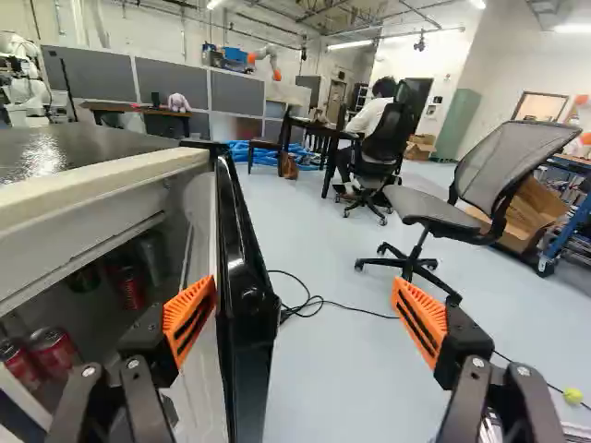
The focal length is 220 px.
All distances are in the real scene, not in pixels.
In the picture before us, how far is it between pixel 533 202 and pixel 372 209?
1377 millimetres

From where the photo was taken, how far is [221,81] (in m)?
3.130

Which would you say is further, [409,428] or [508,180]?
[508,180]

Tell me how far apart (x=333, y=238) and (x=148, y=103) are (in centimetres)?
296.5

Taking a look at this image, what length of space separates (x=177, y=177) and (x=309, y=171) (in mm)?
3269

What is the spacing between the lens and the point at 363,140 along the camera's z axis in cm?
206.8

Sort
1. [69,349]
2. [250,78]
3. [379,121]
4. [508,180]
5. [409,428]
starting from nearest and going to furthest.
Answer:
[69,349]
[409,428]
[508,180]
[379,121]
[250,78]

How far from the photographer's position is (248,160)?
10.184 ft

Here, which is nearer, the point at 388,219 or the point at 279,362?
the point at 279,362

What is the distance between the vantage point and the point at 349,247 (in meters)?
1.759

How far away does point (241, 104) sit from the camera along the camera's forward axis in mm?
3418

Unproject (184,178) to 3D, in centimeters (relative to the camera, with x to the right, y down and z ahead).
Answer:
(-27.9, -11.9, 51.0)

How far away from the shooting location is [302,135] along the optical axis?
4.359m

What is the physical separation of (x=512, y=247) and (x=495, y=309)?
0.988 m

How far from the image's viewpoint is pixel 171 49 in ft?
21.184

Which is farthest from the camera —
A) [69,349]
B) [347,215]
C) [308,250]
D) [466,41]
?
[466,41]

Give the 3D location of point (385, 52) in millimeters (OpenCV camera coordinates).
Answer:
(2537, -5581, 6825)

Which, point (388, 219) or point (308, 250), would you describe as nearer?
point (308, 250)

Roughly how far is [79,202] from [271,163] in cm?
347.7

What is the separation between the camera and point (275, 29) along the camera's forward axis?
7.535 metres

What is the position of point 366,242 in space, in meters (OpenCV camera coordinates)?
(0.520, 0.103, 1.862)

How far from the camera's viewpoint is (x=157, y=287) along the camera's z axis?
24.82 inches

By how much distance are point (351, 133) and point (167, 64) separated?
2.536m
